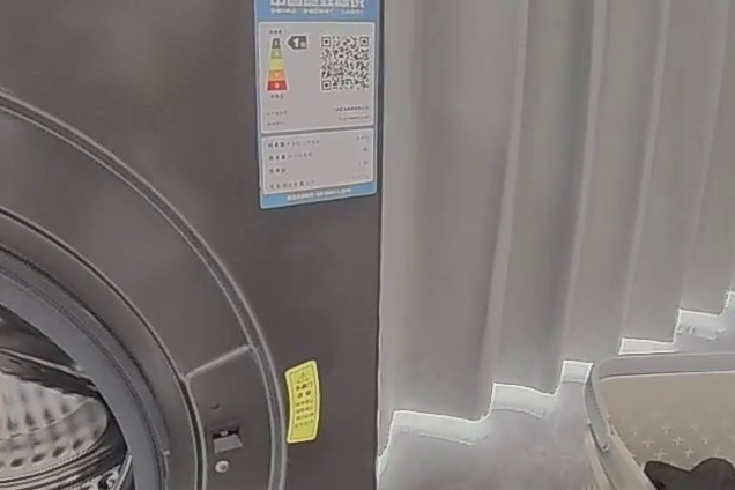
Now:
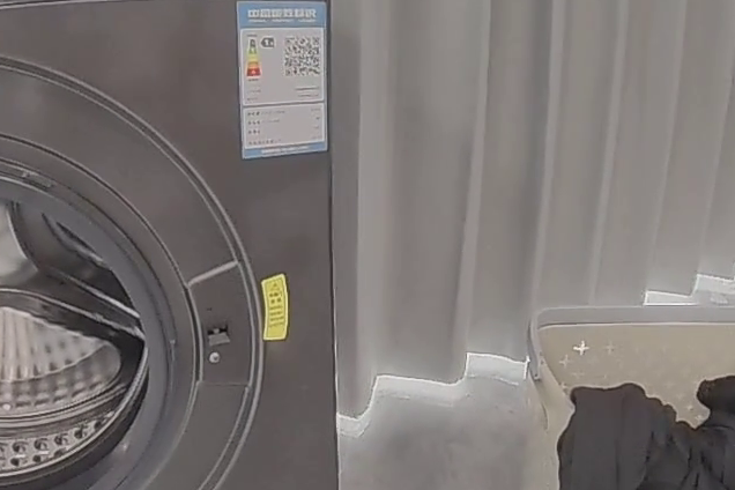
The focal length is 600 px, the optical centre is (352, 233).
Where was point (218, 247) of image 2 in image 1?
[226, 326]
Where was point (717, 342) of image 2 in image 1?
out of view
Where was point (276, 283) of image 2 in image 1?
[305, 372]
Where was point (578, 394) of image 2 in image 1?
[657, 473]
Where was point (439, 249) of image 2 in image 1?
[467, 275]
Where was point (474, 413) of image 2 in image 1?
[502, 453]
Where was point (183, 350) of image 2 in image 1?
[178, 457]
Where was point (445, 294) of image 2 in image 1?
[472, 325]
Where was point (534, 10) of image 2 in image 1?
[574, 9]
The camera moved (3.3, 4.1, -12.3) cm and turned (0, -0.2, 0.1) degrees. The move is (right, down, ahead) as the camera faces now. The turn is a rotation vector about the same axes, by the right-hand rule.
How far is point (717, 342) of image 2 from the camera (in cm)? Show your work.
In image 1: out of view, so can't triangulate
Estimated depth: about 74.8 cm
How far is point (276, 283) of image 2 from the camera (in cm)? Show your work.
In image 1: (305, 372)
Lens distortion: small
Corrected for the turn = (305, 372) rotated by (0, 0.2, -0.1) degrees = (307, 372)
Disparity in y = 372 - 283 = 89 px
Pixels from centre = 372 - 233 = 139 px
Depth = (focal length * move down - pixels from centre * move ahead) / disparity = (600 * 4.1 - 139 * (-12.3)) / 89 = (2460 - (-1709.7)) / 89 = 4169.7 / 89 = 46.9 cm
